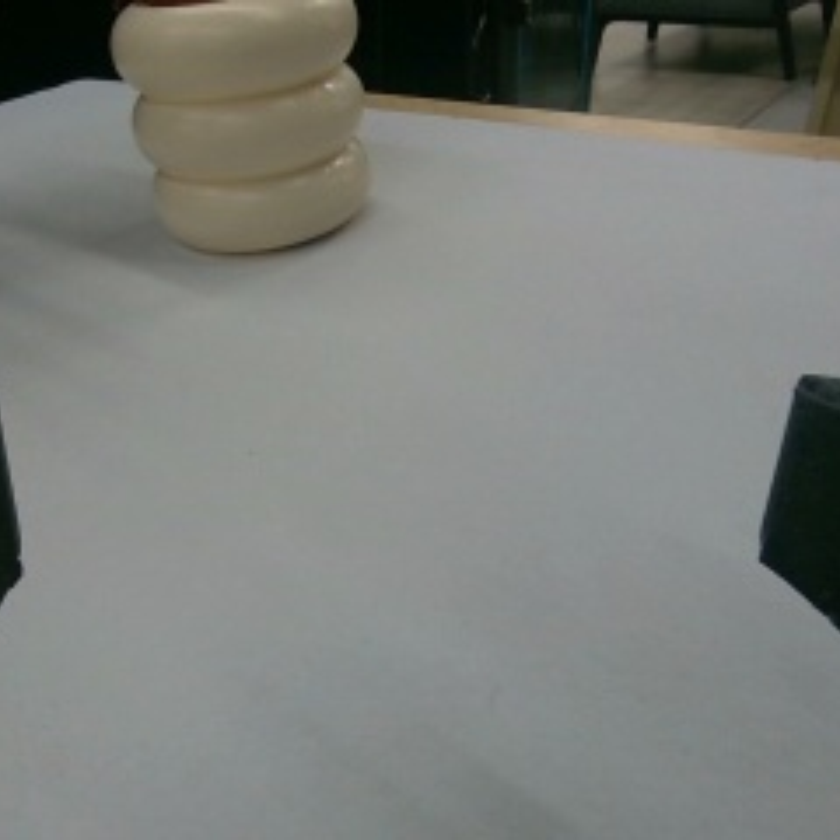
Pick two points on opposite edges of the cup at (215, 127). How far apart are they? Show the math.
Real span ≈ 9.6 cm
Edge pixels: (136, 133), (363, 117)
Span in pixels = √((363 − 136)² + (133 − 117)²) = 228 px
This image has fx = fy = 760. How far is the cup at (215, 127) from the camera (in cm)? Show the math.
Depth = focal length × real span ÷ span in pixels = 760 × 9.6 ÷ 228 = 32.0 cm
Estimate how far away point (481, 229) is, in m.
0.336
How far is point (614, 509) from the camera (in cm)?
19.0
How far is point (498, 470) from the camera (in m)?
0.206
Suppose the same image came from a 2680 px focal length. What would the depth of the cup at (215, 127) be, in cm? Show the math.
Depth = focal length × real span ÷ span in pixels = 2680 × 9.6 ÷ 228 = 112.8 cm
